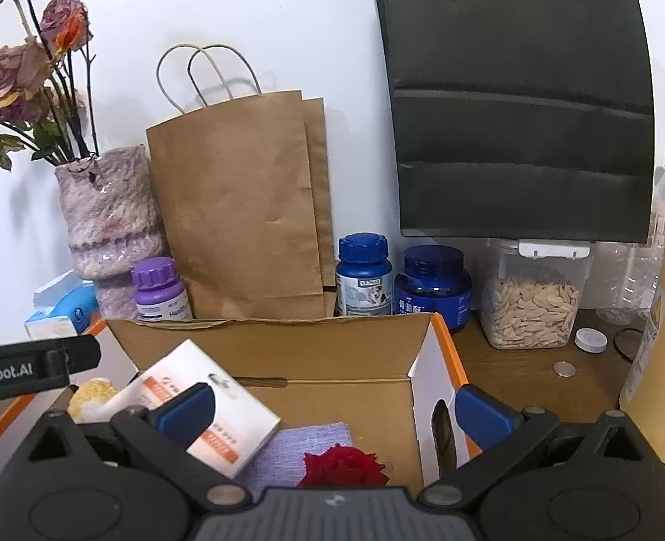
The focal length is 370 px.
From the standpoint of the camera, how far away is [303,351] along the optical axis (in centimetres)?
32.2

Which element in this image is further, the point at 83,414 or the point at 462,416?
the point at 83,414

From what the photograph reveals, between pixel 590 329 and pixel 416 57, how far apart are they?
35.0cm

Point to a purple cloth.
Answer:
[306, 443]

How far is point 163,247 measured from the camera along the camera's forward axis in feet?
1.46

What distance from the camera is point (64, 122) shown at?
339 millimetres

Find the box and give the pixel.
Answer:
[286,338]

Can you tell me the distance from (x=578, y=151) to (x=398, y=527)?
336mm

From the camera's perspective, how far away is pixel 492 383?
0.31m

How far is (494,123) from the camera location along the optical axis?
276mm

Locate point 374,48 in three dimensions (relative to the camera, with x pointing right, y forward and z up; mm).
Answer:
(47, 368, 257)

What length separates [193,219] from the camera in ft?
1.33

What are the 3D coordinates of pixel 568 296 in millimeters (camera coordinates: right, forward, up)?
(244, 324, -22)

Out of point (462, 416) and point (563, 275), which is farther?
point (563, 275)

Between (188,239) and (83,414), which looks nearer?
(83,414)

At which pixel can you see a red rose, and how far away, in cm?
[343, 468], 19.8 cm

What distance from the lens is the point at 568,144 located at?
10.43 inches

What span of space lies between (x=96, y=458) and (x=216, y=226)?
35.8 centimetres

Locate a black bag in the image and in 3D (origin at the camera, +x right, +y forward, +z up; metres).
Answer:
(519, 115), at (0.160, 0.269, 0.137)

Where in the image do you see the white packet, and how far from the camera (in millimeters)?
[243, 421], 237 millimeters

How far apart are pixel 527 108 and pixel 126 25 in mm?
527

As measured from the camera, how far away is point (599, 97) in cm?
24.1

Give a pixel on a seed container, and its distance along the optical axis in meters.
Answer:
(529, 304), 0.331 meters
